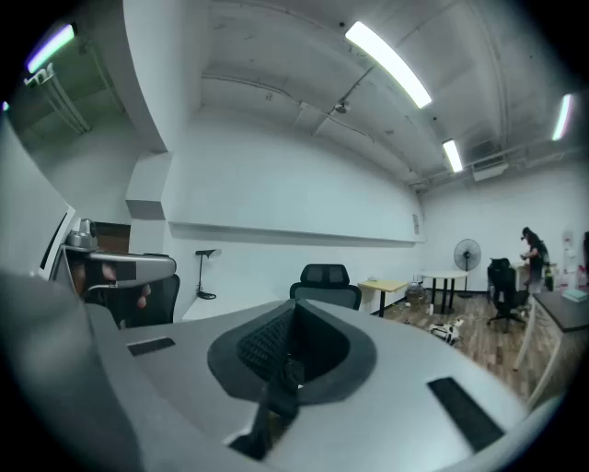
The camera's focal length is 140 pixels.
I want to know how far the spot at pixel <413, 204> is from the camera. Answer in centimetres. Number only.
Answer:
303.7
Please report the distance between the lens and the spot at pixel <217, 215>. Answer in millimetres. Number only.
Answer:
1253
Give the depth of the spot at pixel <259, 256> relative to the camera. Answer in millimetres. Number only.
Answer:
1487
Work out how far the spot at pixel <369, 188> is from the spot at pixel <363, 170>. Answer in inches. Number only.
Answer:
14.1
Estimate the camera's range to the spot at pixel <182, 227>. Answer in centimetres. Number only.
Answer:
118.5
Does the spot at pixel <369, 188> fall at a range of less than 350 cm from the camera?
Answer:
yes
